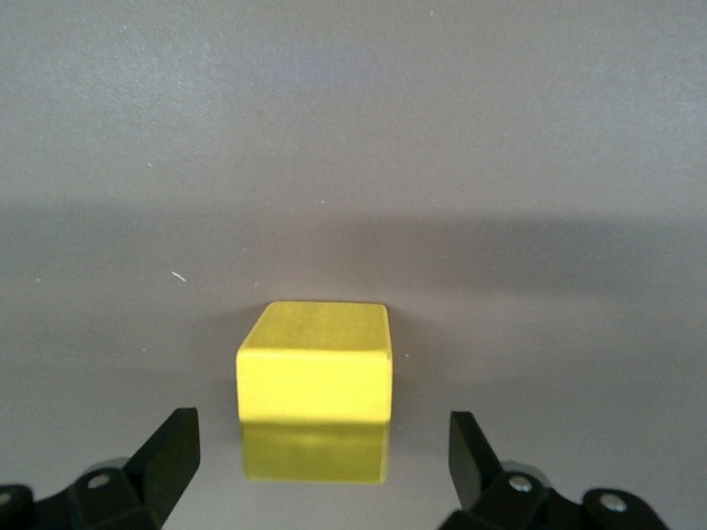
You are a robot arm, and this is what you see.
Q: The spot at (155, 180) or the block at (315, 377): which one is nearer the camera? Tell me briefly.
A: Looks like the block at (315, 377).
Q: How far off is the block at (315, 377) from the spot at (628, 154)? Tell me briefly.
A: Roughly 142 mm in a straight line.
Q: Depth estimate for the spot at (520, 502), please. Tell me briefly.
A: It's about 98 mm away.
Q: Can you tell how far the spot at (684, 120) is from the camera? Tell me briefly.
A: 158 mm from the camera.
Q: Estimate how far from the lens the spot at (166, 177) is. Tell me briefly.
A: The spot at (166, 177) sits about 168 mm away.
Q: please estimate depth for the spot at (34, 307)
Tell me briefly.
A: 183 mm from the camera.
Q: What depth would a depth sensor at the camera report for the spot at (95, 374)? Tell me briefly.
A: Looks like 190 mm.
